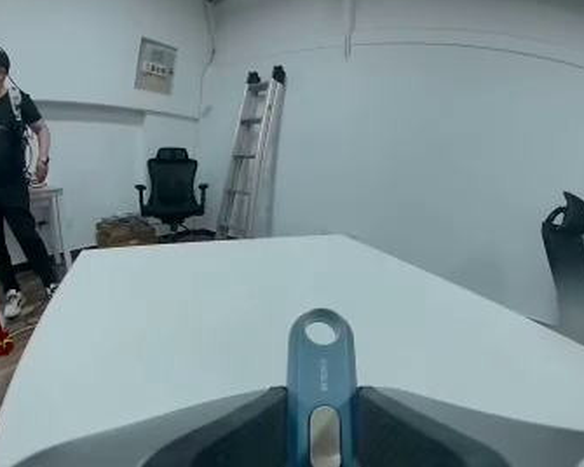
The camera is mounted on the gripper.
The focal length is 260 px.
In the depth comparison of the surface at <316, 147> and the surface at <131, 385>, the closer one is the surface at <131, 385>.
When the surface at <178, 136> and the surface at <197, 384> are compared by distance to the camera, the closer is the surface at <197, 384>.
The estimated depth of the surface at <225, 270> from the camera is 384 millimeters.
